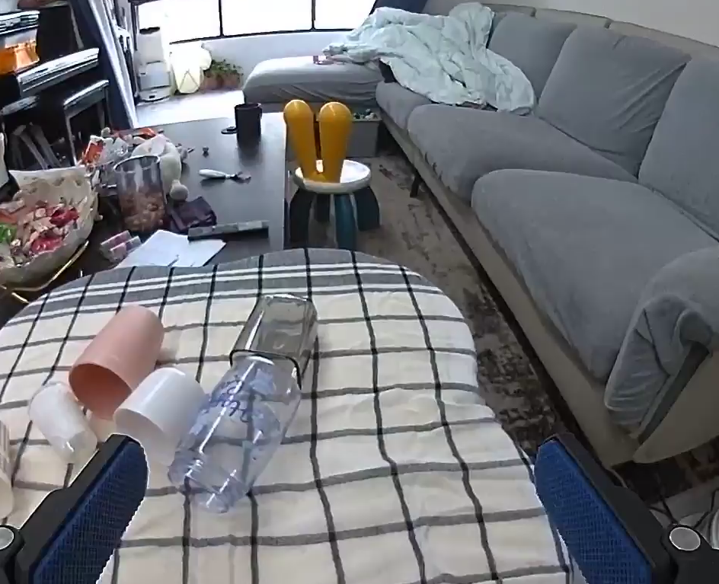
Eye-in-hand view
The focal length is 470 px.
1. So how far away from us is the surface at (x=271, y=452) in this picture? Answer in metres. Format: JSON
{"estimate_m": 0.35}
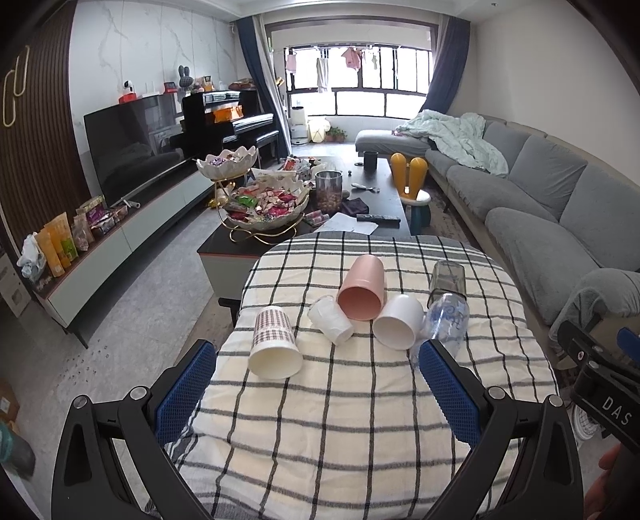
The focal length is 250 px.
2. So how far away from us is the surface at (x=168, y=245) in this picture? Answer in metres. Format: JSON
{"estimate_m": 1.59}
